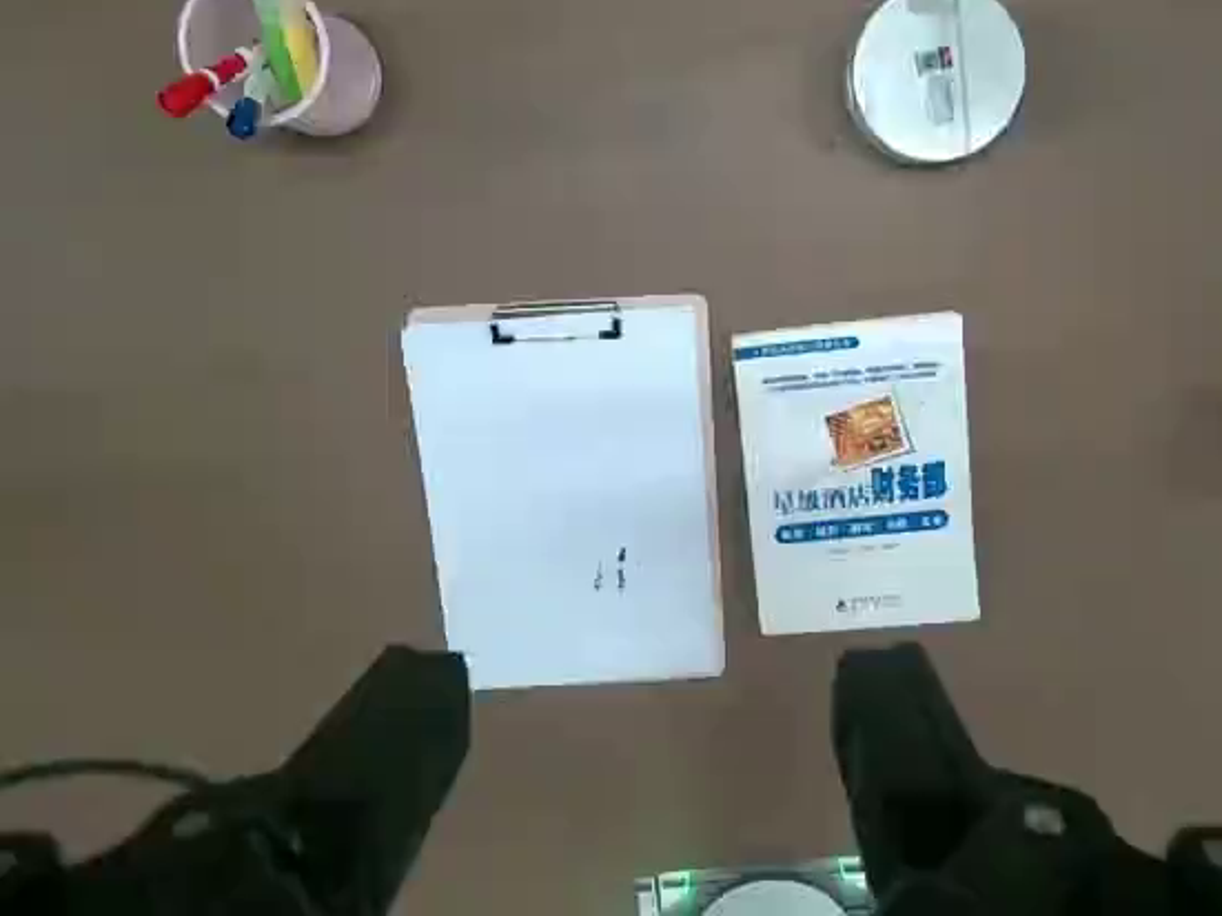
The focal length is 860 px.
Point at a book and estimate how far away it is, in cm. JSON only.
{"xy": [854, 471], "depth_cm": 64.9}
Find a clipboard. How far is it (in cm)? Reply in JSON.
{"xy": [568, 489], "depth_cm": 65.8}
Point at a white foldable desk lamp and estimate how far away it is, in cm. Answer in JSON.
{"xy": [941, 65], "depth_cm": 58.1}
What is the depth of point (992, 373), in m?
0.65
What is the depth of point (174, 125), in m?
0.61
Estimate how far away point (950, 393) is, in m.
0.64
